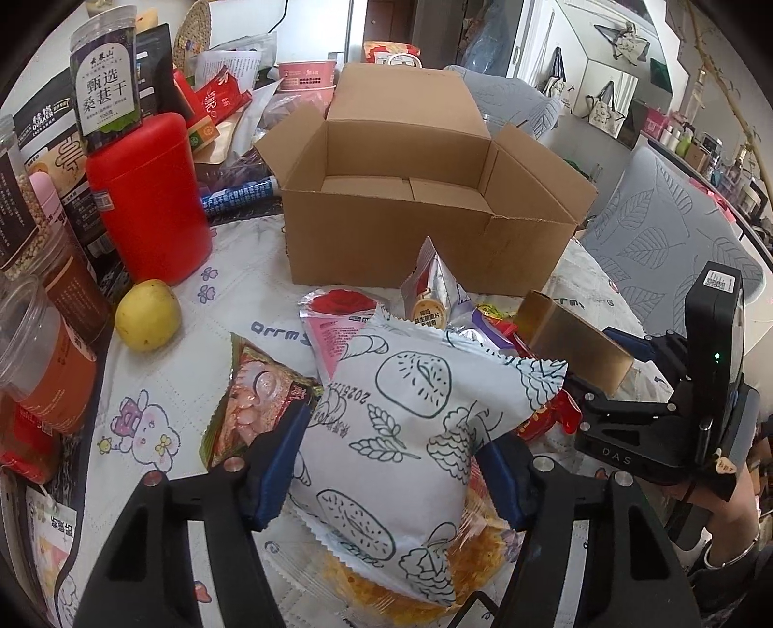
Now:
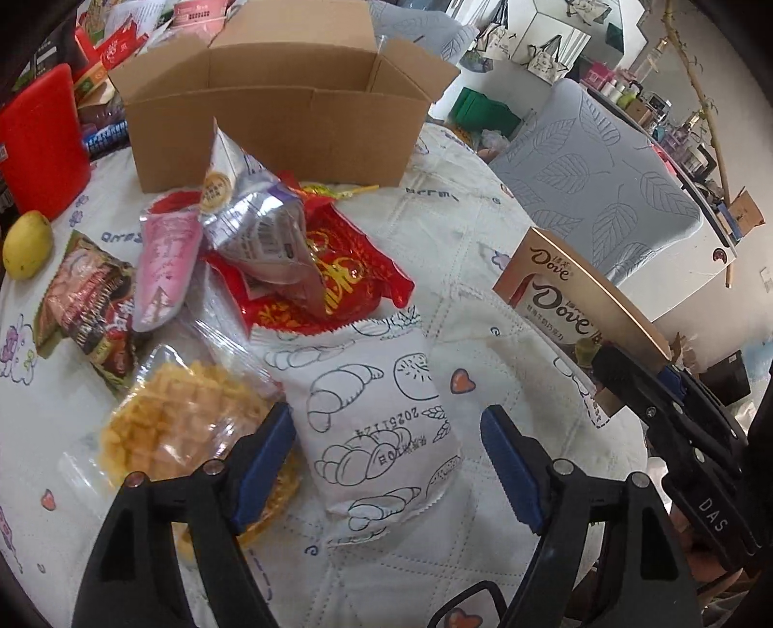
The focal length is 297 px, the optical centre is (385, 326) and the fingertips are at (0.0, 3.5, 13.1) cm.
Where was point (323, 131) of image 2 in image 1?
[490, 250]
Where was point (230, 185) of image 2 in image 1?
[445, 315]
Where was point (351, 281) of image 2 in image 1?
[538, 412]
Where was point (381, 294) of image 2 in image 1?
[555, 421]
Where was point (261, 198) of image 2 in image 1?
[484, 337]
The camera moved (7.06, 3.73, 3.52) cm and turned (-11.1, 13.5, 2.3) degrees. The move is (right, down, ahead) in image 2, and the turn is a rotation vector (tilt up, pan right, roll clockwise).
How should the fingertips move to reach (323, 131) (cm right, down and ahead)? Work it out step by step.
Same point in image 1: (490, 250)
Lens distortion: too large to triangulate
Depth by eye ≈ 17.5 cm
Right of the camera ≈ -4.4 cm
Down from the camera ≈ -13.9 cm
From the fingertips = (right, down, depth) − fingertips = (-4.4, -13.9, 17.5) − (0.0, 3.5, 13.1) = (-4.4, -17.4, 4.4) cm
Between the fingers? no
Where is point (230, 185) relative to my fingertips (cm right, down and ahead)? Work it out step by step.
Same point in image 1: (445, 315)
Lens distortion: too large to triangulate
Depth by eye ≈ 12.4 cm
Right of the camera ≈ -7.9 cm
Down from the camera ≈ -7.2 cm
From the fingertips = (right, down, depth) − fingertips = (-7.9, -7.2, 12.4) − (0.0, 3.5, 13.1) = (-7.9, -10.7, -0.7) cm
Between the fingers? no
